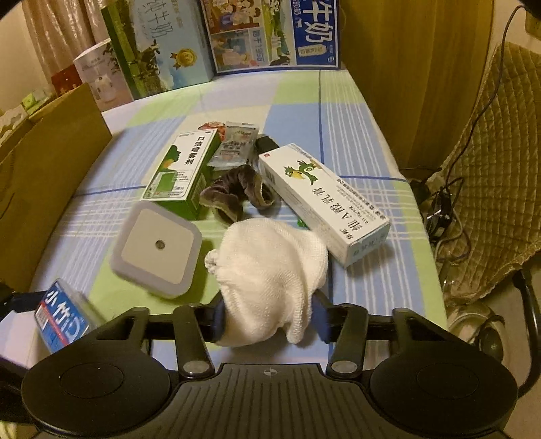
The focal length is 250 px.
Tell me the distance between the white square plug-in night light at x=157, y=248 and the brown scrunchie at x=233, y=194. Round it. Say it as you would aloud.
eight centimetres
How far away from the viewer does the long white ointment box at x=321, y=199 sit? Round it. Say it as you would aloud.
eighteen centimetres
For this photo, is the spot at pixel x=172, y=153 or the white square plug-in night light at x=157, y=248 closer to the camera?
the white square plug-in night light at x=157, y=248
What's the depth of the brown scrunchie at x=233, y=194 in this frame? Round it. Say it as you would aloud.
twenty-two centimetres
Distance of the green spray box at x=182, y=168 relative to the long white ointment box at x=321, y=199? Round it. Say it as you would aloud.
fifteen centimetres
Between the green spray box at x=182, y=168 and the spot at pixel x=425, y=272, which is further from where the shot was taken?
the green spray box at x=182, y=168
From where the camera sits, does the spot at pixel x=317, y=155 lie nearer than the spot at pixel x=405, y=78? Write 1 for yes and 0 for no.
1
